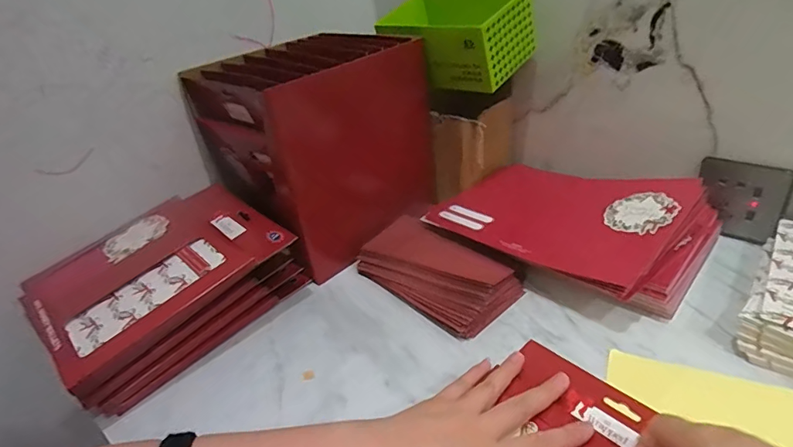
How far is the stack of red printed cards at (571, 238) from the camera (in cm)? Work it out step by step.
Opposite edges: (433, 206), (679, 306)
Real span: about 31.8 cm
Span in pixels = sqrt((679 - 433)^2 + (306 - 206)^2) = 266 px
Focal length: about 470 px
Distance = focal length * real span / span in pixels = 470 * 31.8 / 266 = 56.2 cm
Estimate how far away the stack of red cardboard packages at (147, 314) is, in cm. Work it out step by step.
Opposite edges: (56, 371), (296, 236)
Real span: about 30.5 cm
Span in pixels = sqrt((296 - 56)^2 + (371 - 236)^2) = 275 px
Distance = focal length * real span / span in pixels = 470 * 30.5 / 275 = 52.1 cm
